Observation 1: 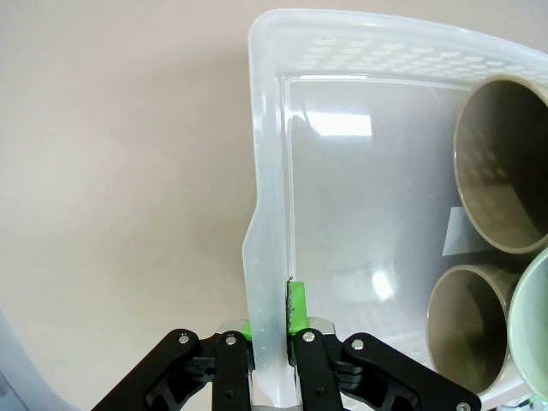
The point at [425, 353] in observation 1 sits 225 millimetres from the camera.
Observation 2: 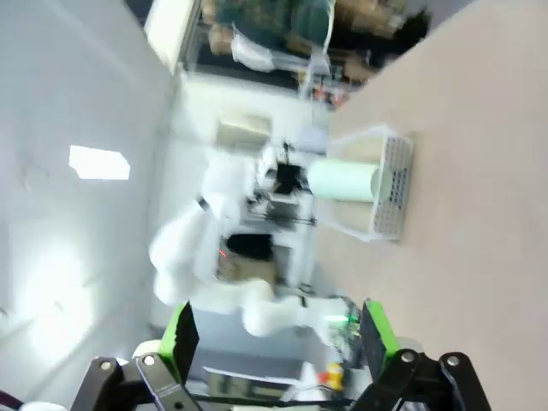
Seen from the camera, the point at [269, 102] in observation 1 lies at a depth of 100 millimetres.
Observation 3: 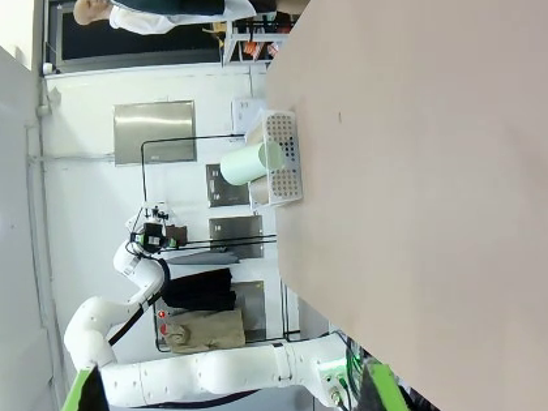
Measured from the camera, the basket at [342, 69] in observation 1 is 154 millimetres away.
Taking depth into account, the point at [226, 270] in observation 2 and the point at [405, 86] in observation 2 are 3863 millimetres apart.
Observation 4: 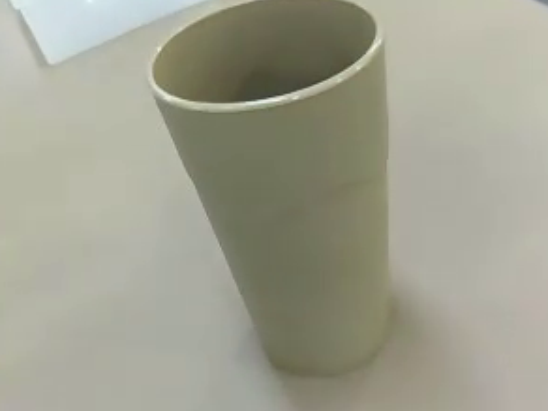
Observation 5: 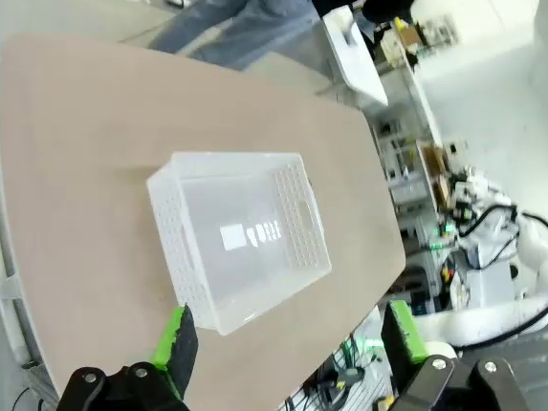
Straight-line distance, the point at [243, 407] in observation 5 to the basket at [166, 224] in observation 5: 289 millimetres.
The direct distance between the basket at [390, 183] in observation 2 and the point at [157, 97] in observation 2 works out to 3660 millimetres.
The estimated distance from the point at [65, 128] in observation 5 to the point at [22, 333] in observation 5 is 944 millimetres.
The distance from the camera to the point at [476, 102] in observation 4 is 464 millimetres.
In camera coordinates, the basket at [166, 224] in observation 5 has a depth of 404 millimetres.
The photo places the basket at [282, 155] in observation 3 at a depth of 991 millimetres.
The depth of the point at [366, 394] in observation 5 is 1021 millimetres.
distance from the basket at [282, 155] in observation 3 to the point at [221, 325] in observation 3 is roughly 3420 millimetres
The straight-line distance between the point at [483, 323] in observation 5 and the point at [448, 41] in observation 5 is 4480 millimetres.
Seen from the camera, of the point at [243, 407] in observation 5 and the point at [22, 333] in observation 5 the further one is the point at [22, 333] in observation 5.
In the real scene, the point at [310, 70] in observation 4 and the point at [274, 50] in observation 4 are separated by 17 millimetres, point to point.
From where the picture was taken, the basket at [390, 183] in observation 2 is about 530 millimetres away.
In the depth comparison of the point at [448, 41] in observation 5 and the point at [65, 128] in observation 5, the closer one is the point at [65, 128] in observation 5.
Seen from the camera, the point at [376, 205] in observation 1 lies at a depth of 187 millimetres.
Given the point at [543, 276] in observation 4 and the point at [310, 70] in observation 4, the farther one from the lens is the point at [543, 276] in observation 4.
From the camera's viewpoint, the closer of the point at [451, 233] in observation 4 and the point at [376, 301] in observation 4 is the point at [376, 301] in observation 4.
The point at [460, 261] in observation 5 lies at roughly 2465 millimetres from the camera.
